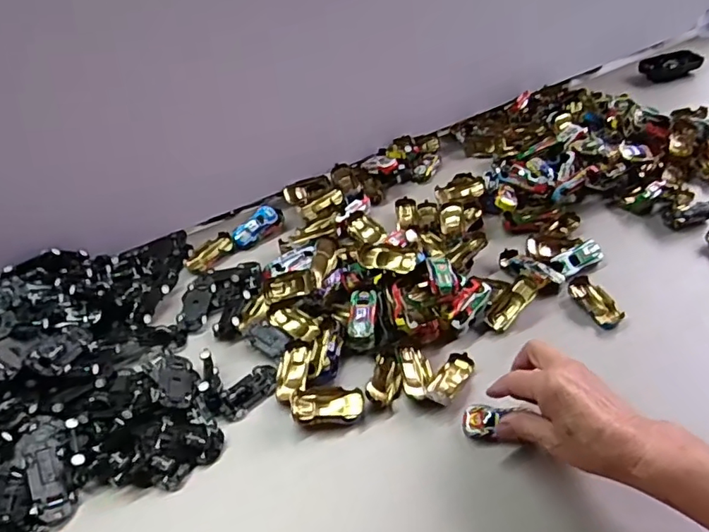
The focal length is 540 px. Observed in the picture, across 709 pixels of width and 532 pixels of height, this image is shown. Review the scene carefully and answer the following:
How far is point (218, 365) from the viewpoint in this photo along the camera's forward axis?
54.8 centimetres

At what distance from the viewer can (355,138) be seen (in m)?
1.21

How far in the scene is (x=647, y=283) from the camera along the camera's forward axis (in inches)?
25.56

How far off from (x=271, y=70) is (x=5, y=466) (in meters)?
0.99

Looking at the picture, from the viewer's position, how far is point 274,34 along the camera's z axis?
1226mm

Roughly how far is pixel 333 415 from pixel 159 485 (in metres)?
0.15

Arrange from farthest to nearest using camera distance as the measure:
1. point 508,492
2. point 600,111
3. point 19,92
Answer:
1. point 19,92
2. point 600,111
3. point 508,492

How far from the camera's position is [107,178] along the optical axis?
4.169 ft

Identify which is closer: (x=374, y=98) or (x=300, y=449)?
(x=300, y=449)

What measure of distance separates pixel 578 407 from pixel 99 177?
119.4cm

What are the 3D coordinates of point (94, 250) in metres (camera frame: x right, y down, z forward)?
(-0.600, -0.037, 1.295)

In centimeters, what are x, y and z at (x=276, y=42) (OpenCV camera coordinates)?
(-17.3, -50.4, 123.3)

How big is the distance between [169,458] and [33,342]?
171 mm

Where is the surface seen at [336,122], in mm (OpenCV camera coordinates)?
(-38, -323, 1223)

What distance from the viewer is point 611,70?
900mm

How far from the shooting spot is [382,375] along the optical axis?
0.52 metres

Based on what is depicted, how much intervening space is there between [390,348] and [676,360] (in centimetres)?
39.6

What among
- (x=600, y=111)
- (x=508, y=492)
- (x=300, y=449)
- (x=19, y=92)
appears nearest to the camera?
(x=508, y=492)

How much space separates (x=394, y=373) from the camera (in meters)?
0.52

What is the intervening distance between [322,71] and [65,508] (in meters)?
1.02

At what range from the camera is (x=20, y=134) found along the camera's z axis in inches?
47.07

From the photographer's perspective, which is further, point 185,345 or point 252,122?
point 252,122

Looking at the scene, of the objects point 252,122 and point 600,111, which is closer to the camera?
point 600,111
